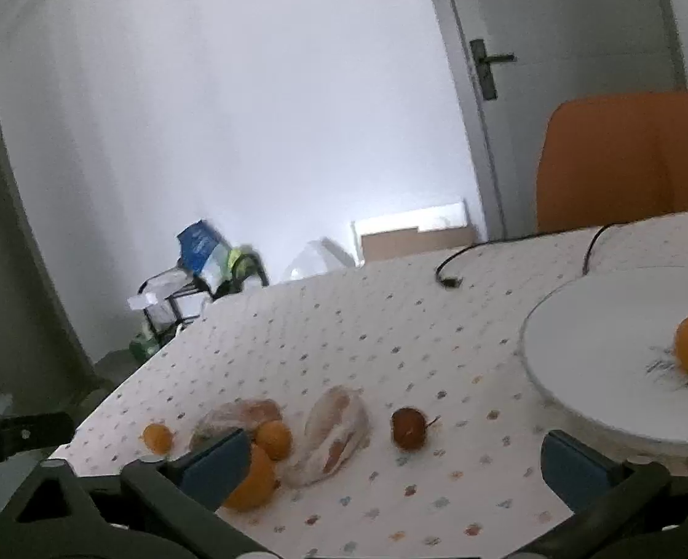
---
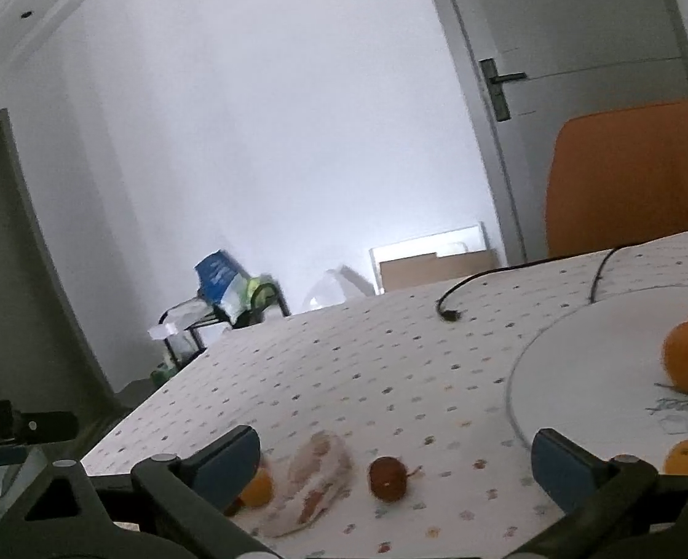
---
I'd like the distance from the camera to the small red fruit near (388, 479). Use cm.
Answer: 22.6 centimeters
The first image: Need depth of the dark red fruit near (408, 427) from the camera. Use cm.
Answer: 24.9 centimeters
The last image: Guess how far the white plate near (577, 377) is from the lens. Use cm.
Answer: 24.4 centimeters
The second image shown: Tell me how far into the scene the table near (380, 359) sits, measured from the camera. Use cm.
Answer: 40.2 centimeters
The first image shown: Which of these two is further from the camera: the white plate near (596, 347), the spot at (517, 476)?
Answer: the white plate near (596, 347)
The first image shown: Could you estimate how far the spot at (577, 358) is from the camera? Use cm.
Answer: 25.9 centimeters
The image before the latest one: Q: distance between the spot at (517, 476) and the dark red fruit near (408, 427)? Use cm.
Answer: 6.9 centimeters
